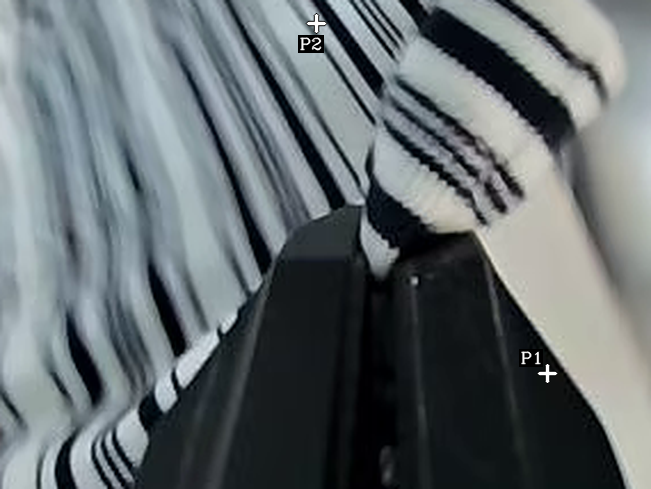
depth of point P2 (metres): 0.187
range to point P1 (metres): 0.062
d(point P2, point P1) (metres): 0.146
